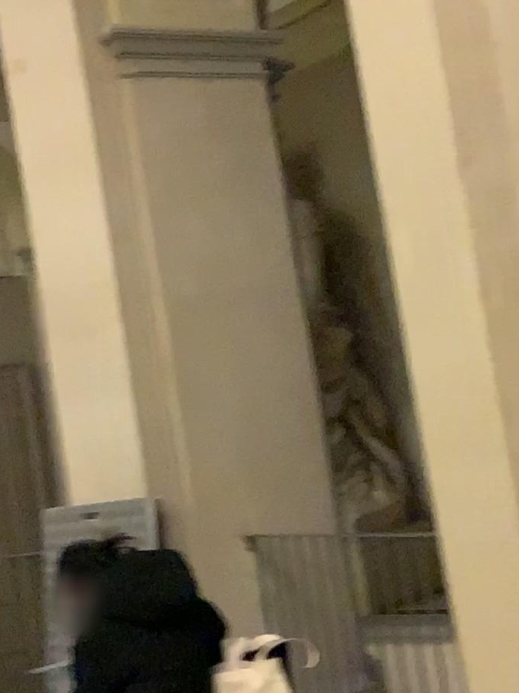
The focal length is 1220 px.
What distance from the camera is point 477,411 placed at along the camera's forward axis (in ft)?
10.4

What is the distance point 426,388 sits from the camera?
343cm

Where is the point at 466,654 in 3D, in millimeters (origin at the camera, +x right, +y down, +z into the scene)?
(584, 865, 3461)

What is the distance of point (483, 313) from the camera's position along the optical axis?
3.08 meters

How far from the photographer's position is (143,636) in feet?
11.3

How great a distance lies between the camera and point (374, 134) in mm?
3501

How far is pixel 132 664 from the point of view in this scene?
3.41m

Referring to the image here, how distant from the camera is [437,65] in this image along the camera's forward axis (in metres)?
3.10

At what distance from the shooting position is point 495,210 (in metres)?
3.08

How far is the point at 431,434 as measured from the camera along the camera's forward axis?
3428 mm
